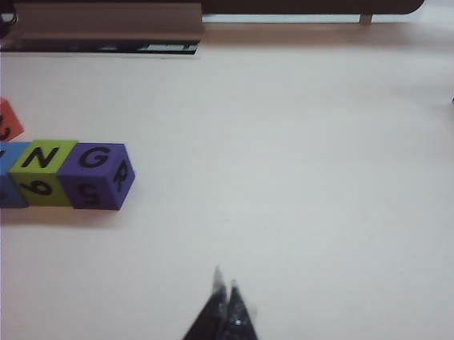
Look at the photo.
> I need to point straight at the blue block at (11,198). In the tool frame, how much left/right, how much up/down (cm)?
25.5 left and 15.8 down
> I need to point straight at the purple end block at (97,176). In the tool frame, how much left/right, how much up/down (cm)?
15.4 left and 12.4 down
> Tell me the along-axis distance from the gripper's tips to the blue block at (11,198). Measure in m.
0.230
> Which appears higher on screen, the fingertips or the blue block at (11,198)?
the blue block at (11,198)
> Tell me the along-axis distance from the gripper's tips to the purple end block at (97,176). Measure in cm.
22.4
